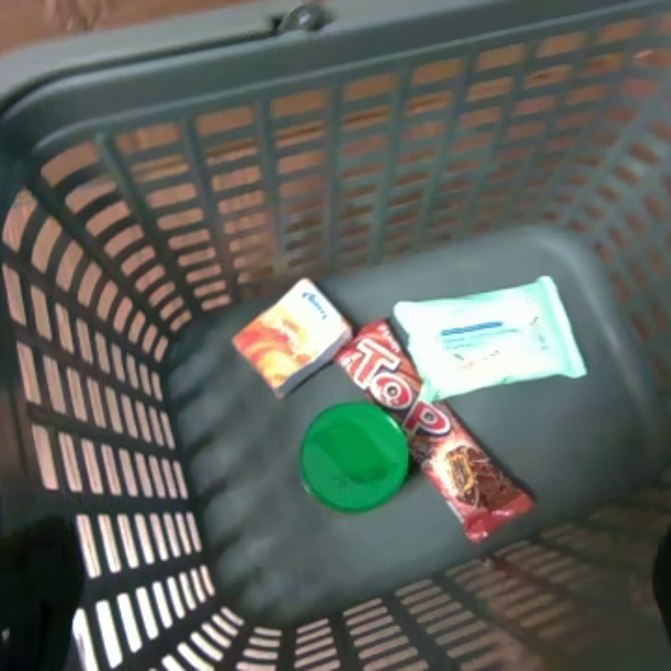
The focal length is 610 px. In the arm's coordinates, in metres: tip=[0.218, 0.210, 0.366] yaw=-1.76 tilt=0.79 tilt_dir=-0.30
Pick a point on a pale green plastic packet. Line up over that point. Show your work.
Pale green plastic packet: at (491, 338)
Spot straight below the gripper: (304, 544)
Offset right in the image: about 0.131 m
Offset up in the image: about 0.148 m
Image right, in the arm's axes = (cos(yaw), sin(yaw)) = (cos(-1.76), sin(-1.76)) = (-0.188, -0.982)
Image up, in the arm's axes = (-sin(yaw), cos(yaw)) = (0.982, -0.188)
Move = offset right * image right + offset up * image up = 0.131 * (-0.188, -0.982) + 0.148 * (0.982, -0.188) = (0.121, -0.156) m
New position = tip + move = (0.218, 0.210) + (0.121, -0.156) = (0.339, 0.054) m
Distance to move = sqrt(0.121^2 + (-0.156)^2) = 0.197 m
Lined up to begin with (within 0.02 m)? 0.197 >= 0.02, so no
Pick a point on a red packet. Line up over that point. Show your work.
Red packet: at (485, 500)
Spot straight below the gripper: (304, 544)
Offset right in the image: about 0.124 m
Offset up in the image: about 0.031 m
Image right, in the arm's axes = (cos(yaw), sin(yaw)) = (cos(-1.76), sin(-1.76)) = (-0.188, -0.982)
Image up, in the arm's axes = (-sin(yaw), cos(yaw)) = (0.982, -0.188)
Move = offset right * image right + offset up * image up = 0.124 * (-0.188, -0.982) + 0.031 * (0.982, -0.188) = (0.007, -0.128) m
New position = tip + move = (0.218, 0.210) + (0.007, -0.128) = (0.225, 0.082) m
Distance to move = sqrt(0.007^2 + (-0.128)^2) = 0.128 m
Lined up to begin with (within 0.02 m)? 0.128 >= 0.02, so no
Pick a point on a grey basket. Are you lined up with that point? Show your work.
Grey basket: at (664, 151)
Spot straight below the gripper: (304, 544)
Offset right in the image: about 0.220 m
Offset up in the image: about 0.246 m
Image right, in the arm's axes = (cos(yaw), sin(yaw)) = (cos(-1.76), sin(-1.76)) = (-0.188, -0.982)
Image up, in the arm's axes = (-sin(yaw), cos(yaw)) = (0.982, -0.188)
Move = offset right * image right + offset up * image up = 0.220 * (-0.188, -0.982) + 0.246 * (0.982, -0.188) = (0.200, -0.262) m
New position = tip + move = (0.218, 0.210) + (0.200, -0.262) = (0.418, -0.052) m
Distance to move = sqrt(0.200^2 + (-0.262)^2) = 0.330 m
Lined up (within 0.02 m)? 0.330 >= 0.02, so no
